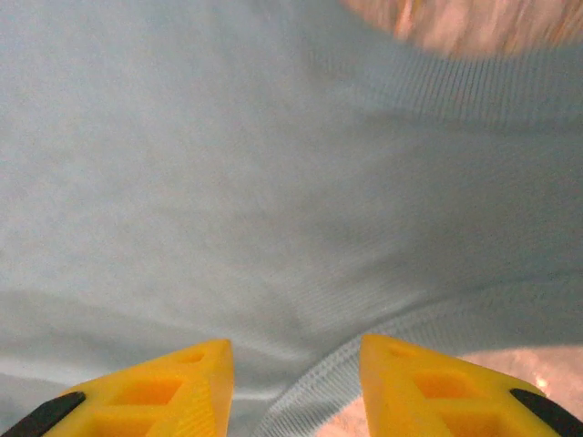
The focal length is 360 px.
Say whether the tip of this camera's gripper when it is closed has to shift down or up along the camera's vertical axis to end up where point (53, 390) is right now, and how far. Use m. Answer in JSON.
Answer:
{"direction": "down", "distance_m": 0.060}

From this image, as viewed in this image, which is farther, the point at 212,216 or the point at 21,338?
the point at 21,338

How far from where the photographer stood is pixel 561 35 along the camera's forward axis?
0.320 ft

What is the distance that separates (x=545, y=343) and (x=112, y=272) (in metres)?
0.17

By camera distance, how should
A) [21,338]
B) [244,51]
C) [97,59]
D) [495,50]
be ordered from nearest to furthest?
1. [495,50]
2. [244,51]
3. [97,59]
4. [21,338]

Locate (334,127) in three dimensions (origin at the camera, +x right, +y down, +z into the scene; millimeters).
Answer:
(14, -31, 122)

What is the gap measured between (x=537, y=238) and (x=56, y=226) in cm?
20.3

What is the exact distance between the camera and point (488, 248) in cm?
11.2

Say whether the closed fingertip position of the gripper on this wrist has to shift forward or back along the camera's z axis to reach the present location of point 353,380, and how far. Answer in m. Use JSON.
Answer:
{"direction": "forward", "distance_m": 0.040}

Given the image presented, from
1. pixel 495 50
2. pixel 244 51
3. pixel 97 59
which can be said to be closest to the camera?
pixel 495 50

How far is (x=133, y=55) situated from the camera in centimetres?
14.5

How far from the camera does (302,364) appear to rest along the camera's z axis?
141 millimetres

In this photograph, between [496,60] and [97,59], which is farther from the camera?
[97,59]

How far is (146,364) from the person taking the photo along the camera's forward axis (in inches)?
2.97

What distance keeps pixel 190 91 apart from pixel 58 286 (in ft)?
0.41

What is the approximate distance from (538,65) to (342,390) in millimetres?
127

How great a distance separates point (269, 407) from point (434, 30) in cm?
15.3

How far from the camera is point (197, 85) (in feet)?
0.45

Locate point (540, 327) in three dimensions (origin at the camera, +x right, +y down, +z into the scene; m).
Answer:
(0.078, 0.034, 0.110)

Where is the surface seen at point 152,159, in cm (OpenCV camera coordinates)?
(-5.9, -2.5, 14.9)

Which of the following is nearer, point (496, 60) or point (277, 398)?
point (496, 60)

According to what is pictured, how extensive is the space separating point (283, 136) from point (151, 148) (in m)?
0.06

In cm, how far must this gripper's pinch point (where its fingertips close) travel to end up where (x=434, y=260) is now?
5.6

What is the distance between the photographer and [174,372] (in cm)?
7.2

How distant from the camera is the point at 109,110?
153mm

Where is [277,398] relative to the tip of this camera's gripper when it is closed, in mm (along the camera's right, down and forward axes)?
(-7, 39, 54)

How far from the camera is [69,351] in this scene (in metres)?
0.19
